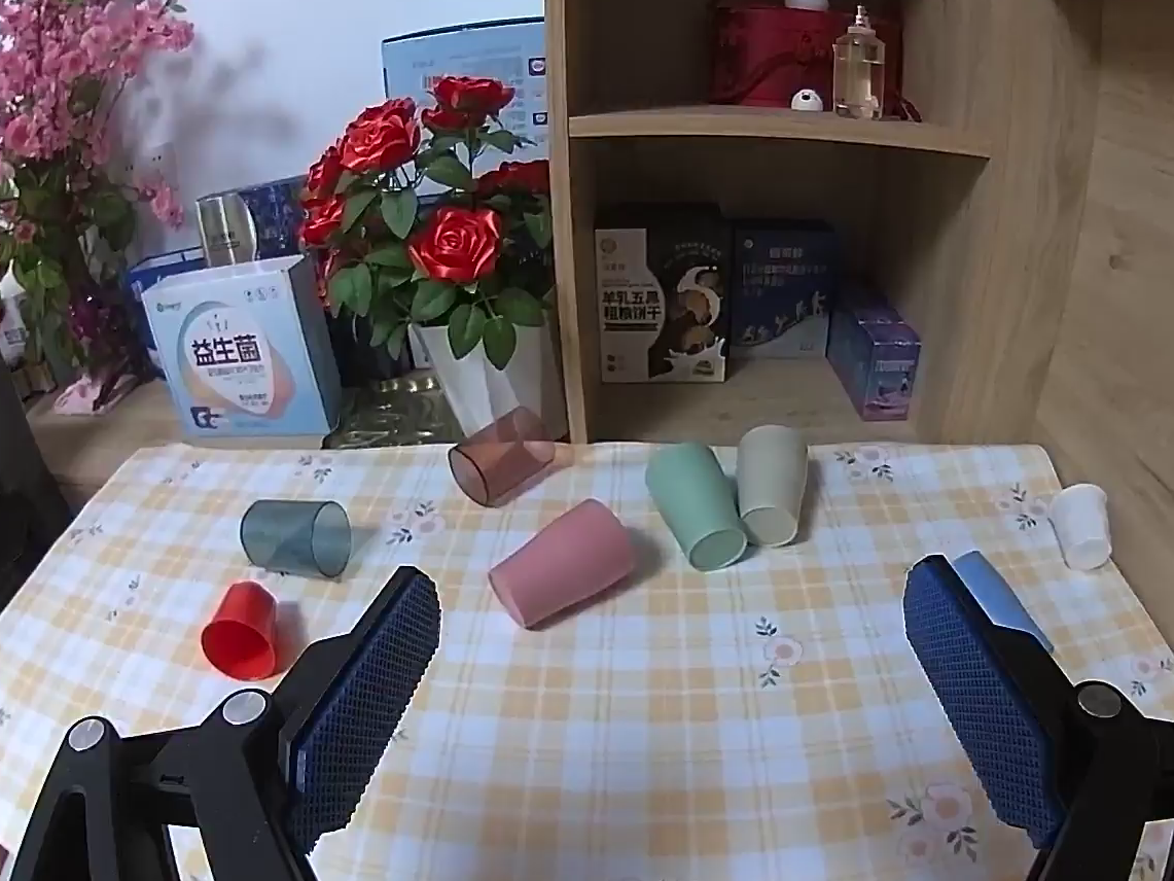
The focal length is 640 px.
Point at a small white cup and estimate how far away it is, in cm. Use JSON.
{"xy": [1083, 526], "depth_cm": 50.1}
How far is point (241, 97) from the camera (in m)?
0.789
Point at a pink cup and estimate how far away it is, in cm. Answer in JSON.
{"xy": [564, 564], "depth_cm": 47.4}
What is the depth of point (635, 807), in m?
0.346
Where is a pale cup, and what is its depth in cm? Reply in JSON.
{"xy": [772, 482], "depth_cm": 56.0}
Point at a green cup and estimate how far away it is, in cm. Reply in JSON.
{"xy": [698, 505], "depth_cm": 53.4}
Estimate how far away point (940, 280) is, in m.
0.680
